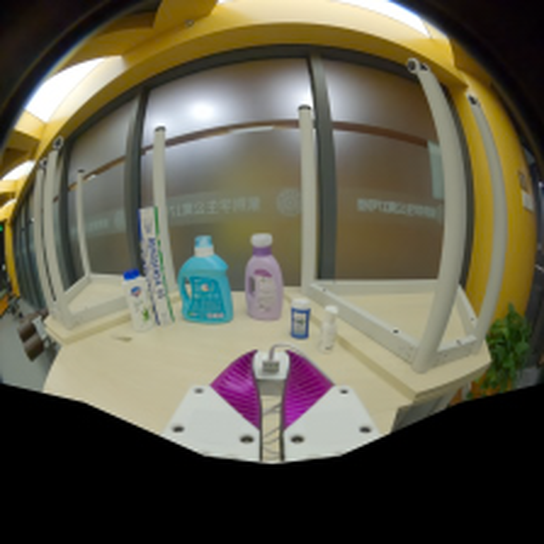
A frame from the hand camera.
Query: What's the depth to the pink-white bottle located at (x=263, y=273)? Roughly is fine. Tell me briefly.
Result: From the lens, the pink-white bottle located at (x=263, y=273) is about 25in away.
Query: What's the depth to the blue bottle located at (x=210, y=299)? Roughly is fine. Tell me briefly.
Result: From the lens, the blue bottle located at (x=210, y=299) is about 25in away.
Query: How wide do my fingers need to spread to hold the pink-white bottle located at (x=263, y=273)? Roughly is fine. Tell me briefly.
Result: The physical width of the pink-white bottle located at (x=263, y=273) comes out to 4in.
